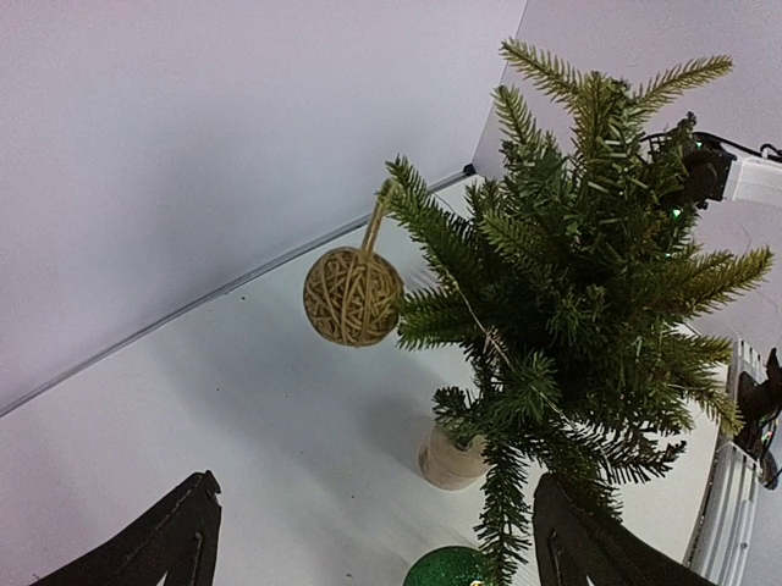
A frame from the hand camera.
- Tell me which of the wicker ball and the ornament seen at 446,567 is more distant from the lens.
- the ornament
- Need depth of the tree from the camera.
- about 18 centimeters
- How wide is the wicker ball, for grasping purposes?
- about 5 centimeters
